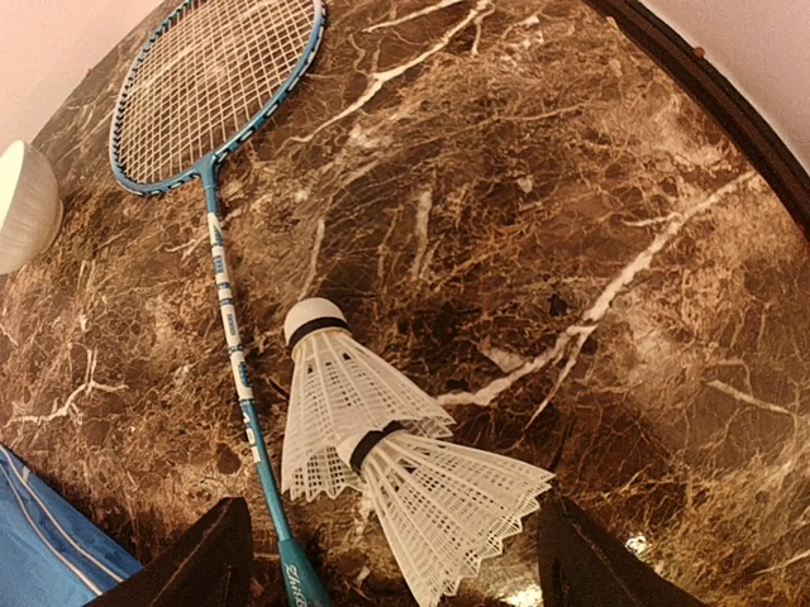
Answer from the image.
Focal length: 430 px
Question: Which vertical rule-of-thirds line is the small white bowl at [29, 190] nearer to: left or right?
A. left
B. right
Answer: A

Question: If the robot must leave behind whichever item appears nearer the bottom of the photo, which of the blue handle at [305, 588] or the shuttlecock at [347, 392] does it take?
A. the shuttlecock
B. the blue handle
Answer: A

